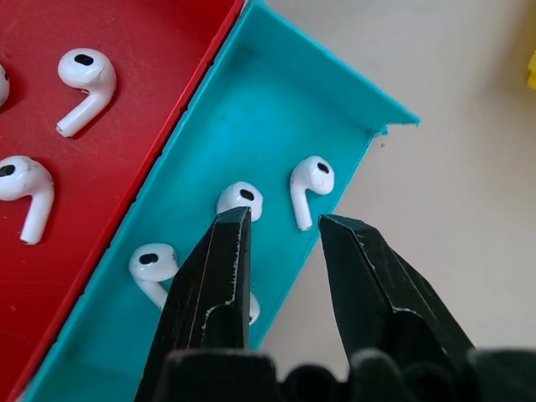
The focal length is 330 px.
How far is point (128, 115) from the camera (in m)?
0.141
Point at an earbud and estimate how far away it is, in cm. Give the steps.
Pixel: (86, 70)
Edge pixels: (85, 124), (87, 48)
Apparent span = √((87 − 85)² + (124 − 48)²) = 76 px
True span ≈ 2.9 cm
Depth = focal length × true span ÷ apparent span = 330 × 2.9 ÷ 76 = 12.6 cm
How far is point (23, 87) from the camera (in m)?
0.131
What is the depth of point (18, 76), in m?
0.130
